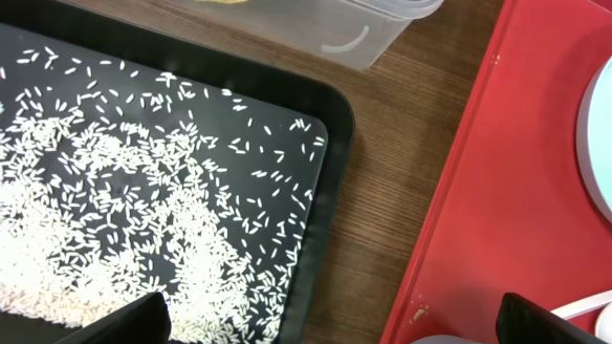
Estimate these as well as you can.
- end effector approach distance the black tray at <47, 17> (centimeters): 14.9
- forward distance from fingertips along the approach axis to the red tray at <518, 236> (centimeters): 14.5
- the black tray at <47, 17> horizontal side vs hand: left
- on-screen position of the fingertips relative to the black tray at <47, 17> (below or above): below
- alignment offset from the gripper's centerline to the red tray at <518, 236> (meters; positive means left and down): -0.139, 0.073
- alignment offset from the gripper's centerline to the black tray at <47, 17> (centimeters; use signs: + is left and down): 16.7, -7.6
